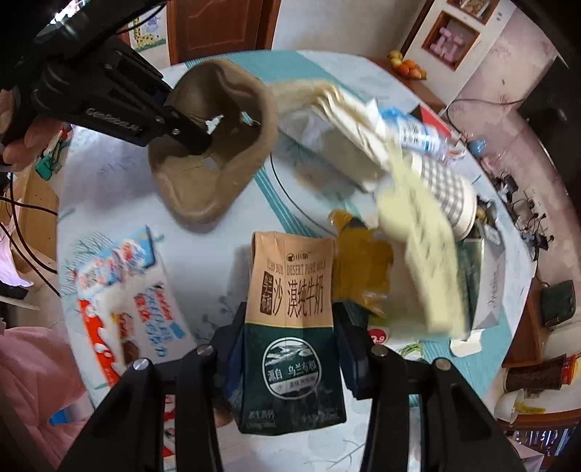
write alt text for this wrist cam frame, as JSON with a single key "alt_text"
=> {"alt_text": "Black gripper fingers around a bottle with a dark green label, above a cluttered table with packets and other items"}
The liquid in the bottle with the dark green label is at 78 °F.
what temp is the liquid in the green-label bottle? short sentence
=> The liquid is at 78 °F.
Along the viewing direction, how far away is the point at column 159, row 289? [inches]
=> 5.6in.
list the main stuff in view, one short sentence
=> There are black grippers, a bottle with a green label, a brown molded piece, a checked cup, a patterned packet and a clear bottle on a table.
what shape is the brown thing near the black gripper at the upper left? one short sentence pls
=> It's an irregular, curved shape with rounded lobes and a raised rim.
